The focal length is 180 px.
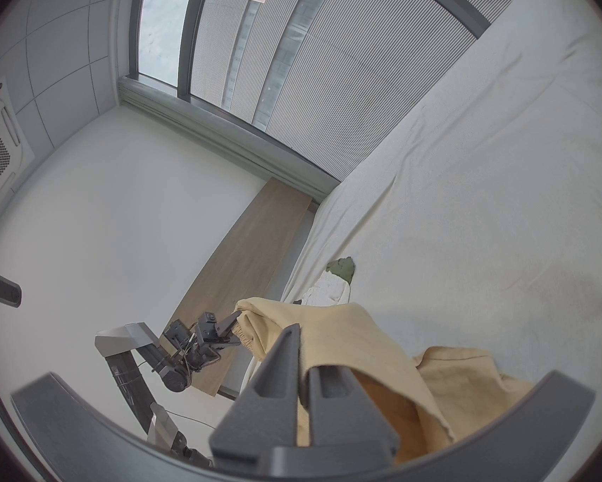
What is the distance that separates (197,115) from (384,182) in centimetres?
144.3

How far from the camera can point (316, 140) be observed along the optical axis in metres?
1.22

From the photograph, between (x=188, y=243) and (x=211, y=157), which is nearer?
(x=188, y=243)

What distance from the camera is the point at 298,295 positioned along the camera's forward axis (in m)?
0.81

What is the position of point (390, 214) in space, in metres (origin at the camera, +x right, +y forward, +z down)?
(0.258, 0.492, -0.075)

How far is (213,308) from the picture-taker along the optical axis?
915 millimetres

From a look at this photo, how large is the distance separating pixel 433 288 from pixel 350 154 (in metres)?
1.18

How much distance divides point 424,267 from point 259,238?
1025mm

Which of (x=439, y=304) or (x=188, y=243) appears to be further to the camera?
(x=188, y=243)

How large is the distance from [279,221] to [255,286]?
1.611 feet

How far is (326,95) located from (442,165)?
0.96 meters

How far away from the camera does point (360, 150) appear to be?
114.3cm

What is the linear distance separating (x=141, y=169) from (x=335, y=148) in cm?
151.3

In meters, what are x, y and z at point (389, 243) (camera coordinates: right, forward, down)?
(0.223, 0.431, 0.007)

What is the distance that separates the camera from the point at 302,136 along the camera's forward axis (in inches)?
48.83

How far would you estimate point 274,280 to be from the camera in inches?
44.34

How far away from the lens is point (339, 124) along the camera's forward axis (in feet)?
3.51

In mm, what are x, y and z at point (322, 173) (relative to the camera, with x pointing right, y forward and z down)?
(157, 1291, -499)

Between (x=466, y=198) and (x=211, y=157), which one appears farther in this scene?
(x=211, y=157)

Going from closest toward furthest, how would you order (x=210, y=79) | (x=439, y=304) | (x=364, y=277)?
(x=439, y=304), (x=364, y=277), (x=210, y=79)

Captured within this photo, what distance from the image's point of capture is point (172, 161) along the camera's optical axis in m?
1.21

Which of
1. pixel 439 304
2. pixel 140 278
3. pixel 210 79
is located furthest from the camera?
pixel 210 79

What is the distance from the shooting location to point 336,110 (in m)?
1.00
